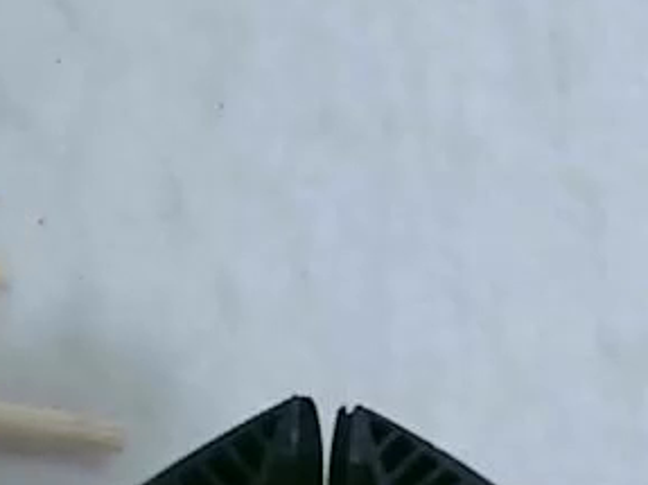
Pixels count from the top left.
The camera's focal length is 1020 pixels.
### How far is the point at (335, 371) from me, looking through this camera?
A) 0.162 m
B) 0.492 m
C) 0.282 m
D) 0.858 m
A) 0.162 m

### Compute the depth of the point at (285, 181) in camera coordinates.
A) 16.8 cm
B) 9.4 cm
A) 16.8 cm

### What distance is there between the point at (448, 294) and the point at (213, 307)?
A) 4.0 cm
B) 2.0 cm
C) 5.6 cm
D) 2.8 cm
A) 4.0 cm

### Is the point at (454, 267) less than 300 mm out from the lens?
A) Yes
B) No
A) Yes

